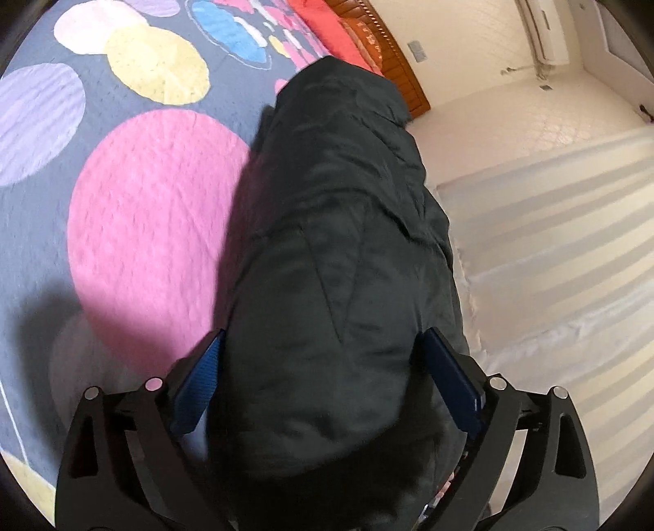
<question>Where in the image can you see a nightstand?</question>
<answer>Not found.</answer>
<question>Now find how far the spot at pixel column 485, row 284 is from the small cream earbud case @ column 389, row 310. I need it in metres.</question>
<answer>Not found.</answer>
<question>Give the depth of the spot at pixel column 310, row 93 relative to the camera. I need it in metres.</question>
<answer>About 0.145 metres.</answer>
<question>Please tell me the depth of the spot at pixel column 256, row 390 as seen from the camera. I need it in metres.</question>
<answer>About 0.078 metres.</answer>
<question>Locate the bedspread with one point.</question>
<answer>column 155, row 229</answer>
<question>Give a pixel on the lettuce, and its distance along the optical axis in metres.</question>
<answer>Not in frame.</answer>
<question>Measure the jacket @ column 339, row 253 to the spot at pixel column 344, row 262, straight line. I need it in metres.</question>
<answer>About 0.004 metres.</answer>
